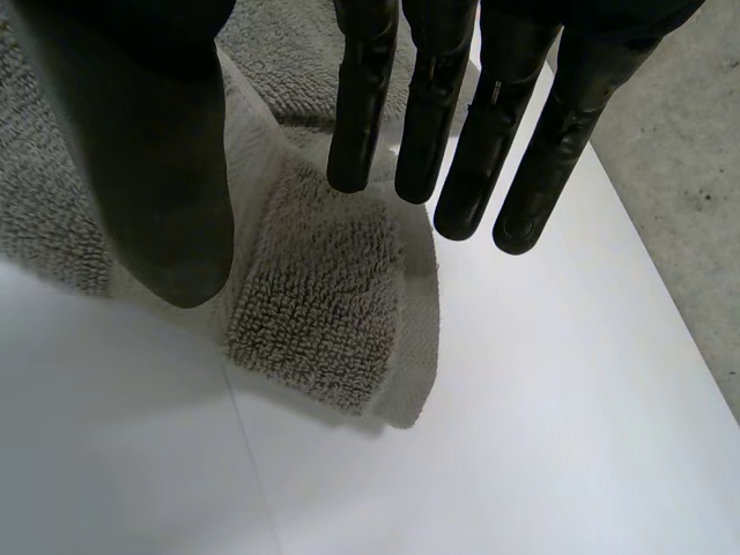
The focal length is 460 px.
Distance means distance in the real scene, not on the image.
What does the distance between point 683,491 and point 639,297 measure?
7.51 inches

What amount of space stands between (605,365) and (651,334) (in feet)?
0.397

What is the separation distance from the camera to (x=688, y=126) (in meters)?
0.498

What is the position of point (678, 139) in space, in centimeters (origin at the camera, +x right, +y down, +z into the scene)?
(35.1, -15.1, 50.7)

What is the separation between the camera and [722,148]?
48.0cm

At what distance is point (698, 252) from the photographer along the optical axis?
0.506m

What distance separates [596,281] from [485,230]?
153 millimetres

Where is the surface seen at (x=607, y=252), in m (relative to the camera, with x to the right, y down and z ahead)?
(0.251, -0.022, 0.471)

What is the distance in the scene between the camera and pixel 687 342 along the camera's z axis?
0.500m

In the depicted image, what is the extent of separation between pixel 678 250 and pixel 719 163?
0.100m

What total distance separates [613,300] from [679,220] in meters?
0.169

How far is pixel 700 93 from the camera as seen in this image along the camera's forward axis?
48.7 cm

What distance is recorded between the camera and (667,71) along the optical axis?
0.505 metres

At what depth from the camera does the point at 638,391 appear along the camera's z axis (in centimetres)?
38.6

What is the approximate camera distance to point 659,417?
388mm

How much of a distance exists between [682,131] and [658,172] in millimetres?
49

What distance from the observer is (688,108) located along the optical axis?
0.496 metres

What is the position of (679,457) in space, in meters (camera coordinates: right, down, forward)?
(0.262, 0.154, 0.377)
